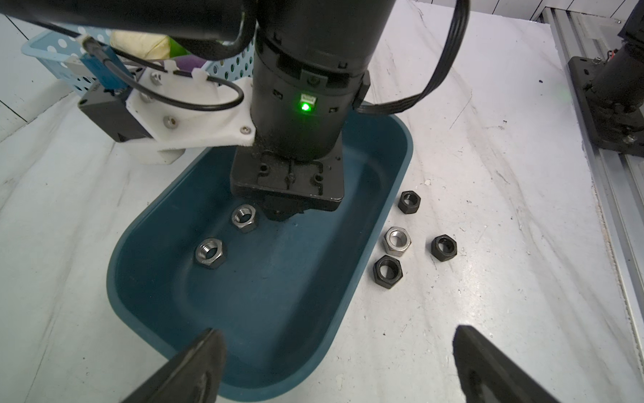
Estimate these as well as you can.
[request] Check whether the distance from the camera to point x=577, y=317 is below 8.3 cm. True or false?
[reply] false
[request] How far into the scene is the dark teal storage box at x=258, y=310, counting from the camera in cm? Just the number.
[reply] 20.6
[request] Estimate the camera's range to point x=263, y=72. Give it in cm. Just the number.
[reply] 11.4
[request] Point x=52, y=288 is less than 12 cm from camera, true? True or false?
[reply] false
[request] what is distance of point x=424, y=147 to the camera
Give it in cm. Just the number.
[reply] 29.8
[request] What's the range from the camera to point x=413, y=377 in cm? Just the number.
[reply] 18.4
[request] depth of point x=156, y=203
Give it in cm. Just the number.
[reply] 18.7
